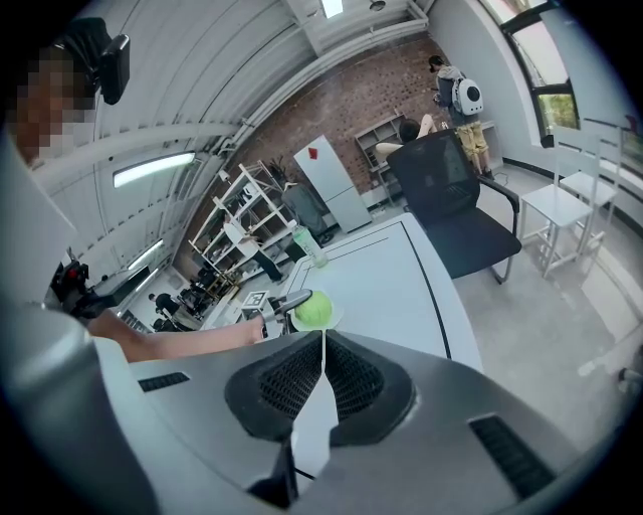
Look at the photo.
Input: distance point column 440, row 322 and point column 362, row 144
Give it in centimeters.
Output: 269cm or so.
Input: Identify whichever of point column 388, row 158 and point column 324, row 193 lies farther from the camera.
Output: Point column 324, row 193.
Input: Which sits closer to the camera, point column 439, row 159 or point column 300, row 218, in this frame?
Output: Going with point column 439, row 159.
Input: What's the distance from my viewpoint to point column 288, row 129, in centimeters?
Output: Depth: 212cm.
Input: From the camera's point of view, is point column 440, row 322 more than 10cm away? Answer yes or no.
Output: yes
